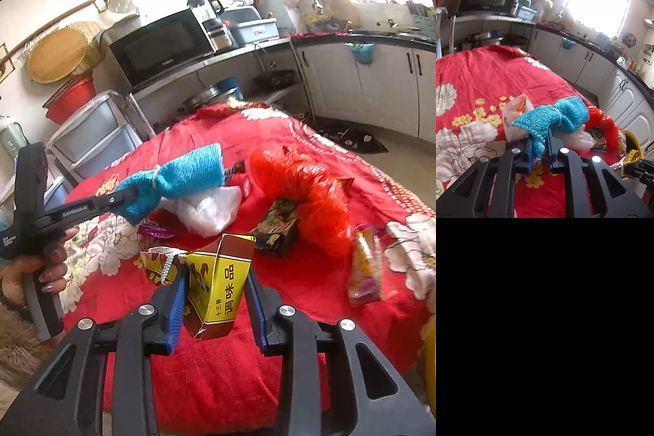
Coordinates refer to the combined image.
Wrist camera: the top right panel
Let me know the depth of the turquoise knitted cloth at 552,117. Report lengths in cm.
12.6 centimeters
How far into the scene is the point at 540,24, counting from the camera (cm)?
106.9 centimeters
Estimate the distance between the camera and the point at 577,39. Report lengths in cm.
109.7 centimeters
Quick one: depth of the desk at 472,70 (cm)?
25.4 centimeters
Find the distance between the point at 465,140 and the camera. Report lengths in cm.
12.9 centimeters
